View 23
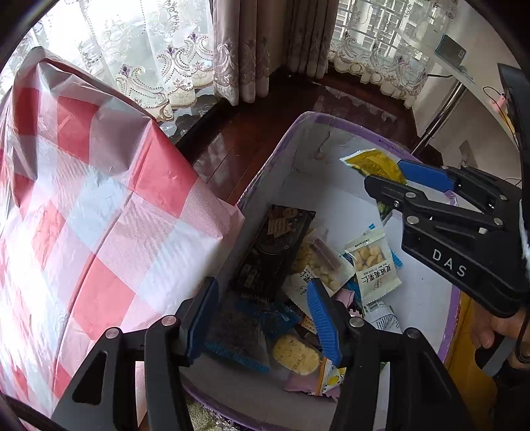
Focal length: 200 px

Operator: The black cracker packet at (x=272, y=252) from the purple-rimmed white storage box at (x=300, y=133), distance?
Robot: Approx. 14.7 cm.
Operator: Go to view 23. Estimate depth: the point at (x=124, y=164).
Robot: Approx. 12.7 cm.
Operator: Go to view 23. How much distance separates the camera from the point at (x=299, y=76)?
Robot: Approx. 120.0 cm.
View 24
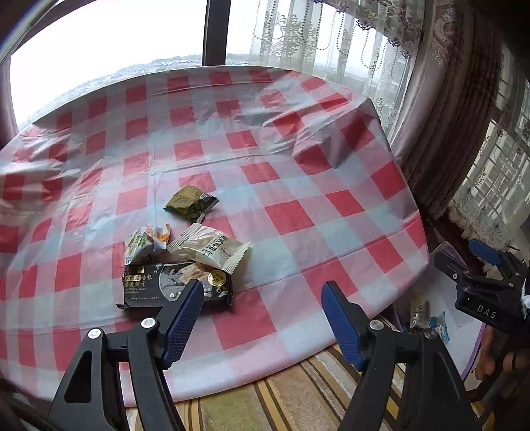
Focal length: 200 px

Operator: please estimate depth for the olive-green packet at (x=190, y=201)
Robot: Approx. 26.3 cm.
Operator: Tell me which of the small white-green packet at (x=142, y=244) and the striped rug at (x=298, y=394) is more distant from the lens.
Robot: The small white-green packet.
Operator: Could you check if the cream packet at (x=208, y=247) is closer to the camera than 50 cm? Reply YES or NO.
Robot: YES.
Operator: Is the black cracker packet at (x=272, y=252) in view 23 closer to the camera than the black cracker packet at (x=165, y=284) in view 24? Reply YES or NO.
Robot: NO.
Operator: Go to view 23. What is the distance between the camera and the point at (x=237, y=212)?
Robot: Approx. 14.2 cm.
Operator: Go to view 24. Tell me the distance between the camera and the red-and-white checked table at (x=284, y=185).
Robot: Approx. 33.7 cm.
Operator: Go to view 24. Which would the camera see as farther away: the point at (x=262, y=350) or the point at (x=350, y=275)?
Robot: The point at (x=350, y=275).
